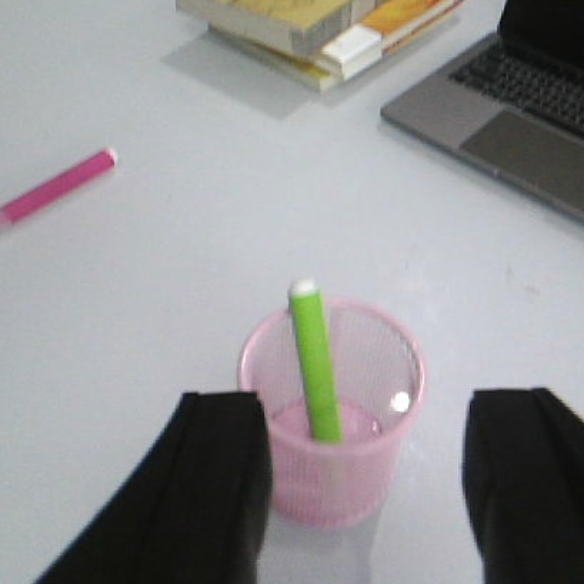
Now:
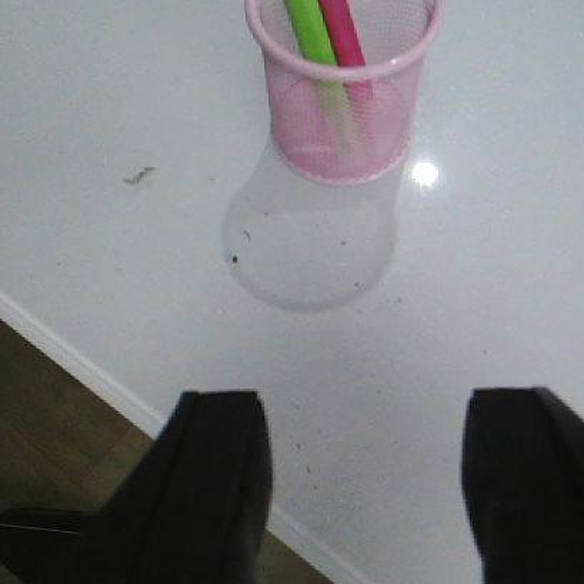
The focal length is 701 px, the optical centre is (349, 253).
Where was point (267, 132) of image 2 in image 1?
hidden
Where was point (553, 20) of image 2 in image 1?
[531, 357]
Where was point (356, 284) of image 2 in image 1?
out of view
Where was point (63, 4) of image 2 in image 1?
[69, 311]
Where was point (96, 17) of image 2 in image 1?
[98, 326]
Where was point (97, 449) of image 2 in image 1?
out of view
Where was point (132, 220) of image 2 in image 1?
hidden
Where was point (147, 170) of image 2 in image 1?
hidden
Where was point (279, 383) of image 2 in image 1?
out of view
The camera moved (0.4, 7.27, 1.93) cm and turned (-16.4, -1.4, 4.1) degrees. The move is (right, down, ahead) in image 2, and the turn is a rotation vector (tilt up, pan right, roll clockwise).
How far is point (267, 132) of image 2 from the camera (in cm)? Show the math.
Match in image 1: hidden, so can't triangulate
Estimated depth ≈ 40.4 cm
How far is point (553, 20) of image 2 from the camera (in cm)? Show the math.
Match in image 1: (531, 357)
Lens distortion: small
Corrected for the turn = (531, 357) rotated by (16.4, 1.4, -4.1) degrees = (550, 141)
Parallax in y = 141 - 20 = 121 px
Pixels from centre = 141 - 253 = -112 px
Depth = (focal length * move down - pixels from centre * move ahead) / parallax = (701 * 7.27 - (-112) * 1.93) / 121 = (5096.27 - (-216.16)) / 121 = 5312.43 / 121 = 43.9 cm
